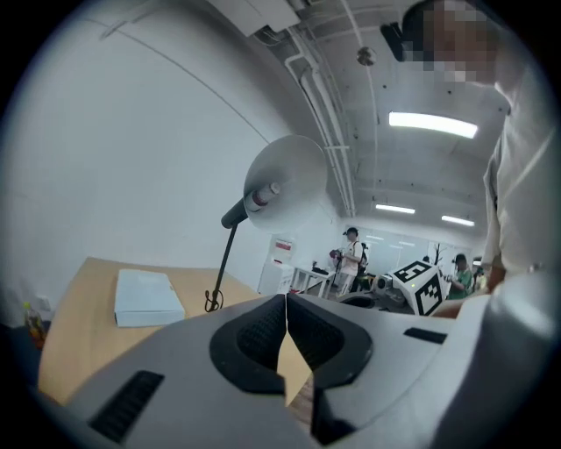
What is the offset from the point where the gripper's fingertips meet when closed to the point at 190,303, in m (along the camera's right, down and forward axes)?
(-0.430, 0.306, 0.378)

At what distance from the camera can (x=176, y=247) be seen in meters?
0.776

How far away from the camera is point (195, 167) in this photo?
0.792 m

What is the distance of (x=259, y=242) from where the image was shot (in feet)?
4.897

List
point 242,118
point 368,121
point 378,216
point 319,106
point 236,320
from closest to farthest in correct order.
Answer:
point 236,320, point 242,118, point 319,106, point 368,121, point 378,216

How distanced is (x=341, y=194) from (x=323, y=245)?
57.09 inches

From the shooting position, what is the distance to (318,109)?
1256 millimetres

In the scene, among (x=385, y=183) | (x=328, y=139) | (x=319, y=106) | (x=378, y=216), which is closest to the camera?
(x=319, y=106)

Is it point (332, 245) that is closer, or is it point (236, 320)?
point (236, 320)

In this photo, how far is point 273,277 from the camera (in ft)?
5.069

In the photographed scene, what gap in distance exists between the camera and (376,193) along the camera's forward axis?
3.987m

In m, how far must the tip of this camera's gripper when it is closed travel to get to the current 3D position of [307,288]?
3.032

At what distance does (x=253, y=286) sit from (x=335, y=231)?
3751 millimetres

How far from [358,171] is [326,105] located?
305.2cm

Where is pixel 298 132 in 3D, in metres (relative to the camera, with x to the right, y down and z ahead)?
(0.248, -1.422, 1.763)

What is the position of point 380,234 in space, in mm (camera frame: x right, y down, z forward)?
(3533, 302, 4103)

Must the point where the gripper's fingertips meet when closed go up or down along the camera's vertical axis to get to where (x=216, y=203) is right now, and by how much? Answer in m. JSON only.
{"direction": "up", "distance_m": 0.232}

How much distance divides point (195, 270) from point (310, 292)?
2.988 meters

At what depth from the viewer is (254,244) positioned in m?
1.431

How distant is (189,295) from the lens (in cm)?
54.3

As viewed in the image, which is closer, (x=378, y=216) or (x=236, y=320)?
(x=236, y=320)

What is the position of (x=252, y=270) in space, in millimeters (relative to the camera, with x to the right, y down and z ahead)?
(-337, 513, 1464)

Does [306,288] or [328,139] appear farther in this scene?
[306,288]

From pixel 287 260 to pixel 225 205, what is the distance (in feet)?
3.155

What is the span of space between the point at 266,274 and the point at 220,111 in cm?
175.6

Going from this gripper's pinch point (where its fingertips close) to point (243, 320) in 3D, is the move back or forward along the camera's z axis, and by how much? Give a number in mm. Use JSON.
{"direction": "back", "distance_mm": 42}

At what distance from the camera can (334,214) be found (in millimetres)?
4007
